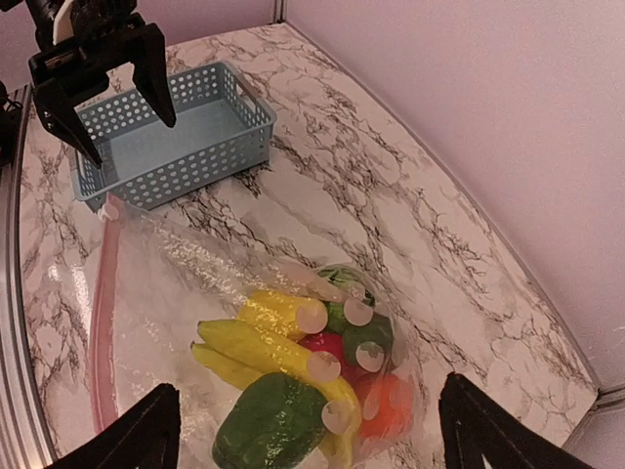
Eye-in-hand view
From the camera's viewpoint, the closer of pixel (127,77) and pixel (354,229) is pixel (354,229).
Pixel (385,239) and pixel (337,71) differ in depth, and the closer of them is pixel (385,239).
The depth at pixel (154,236) is 431 mm.
A string stretched from pixel (385,239) to pixel (298,168) would measure 174 mm.
Pixel (274,93) lies at roughly 624 mm from the camera.
Pixel (298,168) sits 521 mm from the camera.
